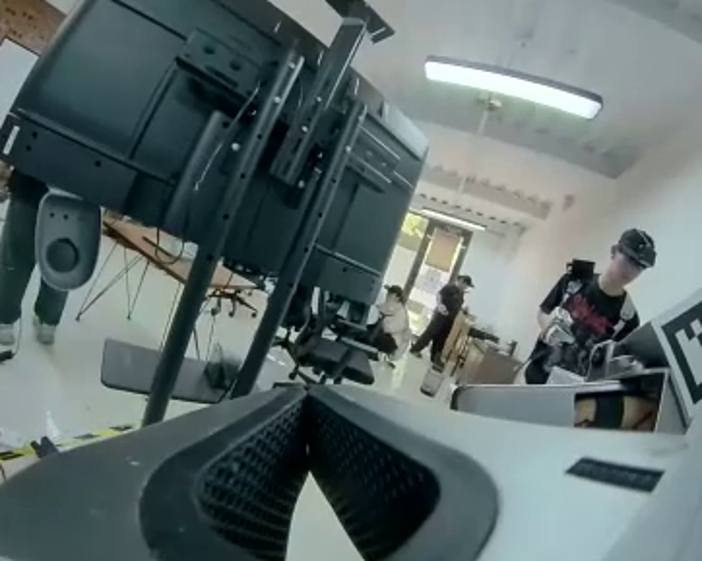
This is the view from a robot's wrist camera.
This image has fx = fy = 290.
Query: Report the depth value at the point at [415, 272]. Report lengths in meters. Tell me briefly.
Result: 5.31 meters, roughly.
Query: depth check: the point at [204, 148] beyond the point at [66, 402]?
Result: No.
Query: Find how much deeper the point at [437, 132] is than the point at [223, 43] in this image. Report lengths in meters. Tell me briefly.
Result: 2.83 meters.
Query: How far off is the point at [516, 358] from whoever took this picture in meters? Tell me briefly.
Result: The camera is 3.80 meters from the point at [516, 358].
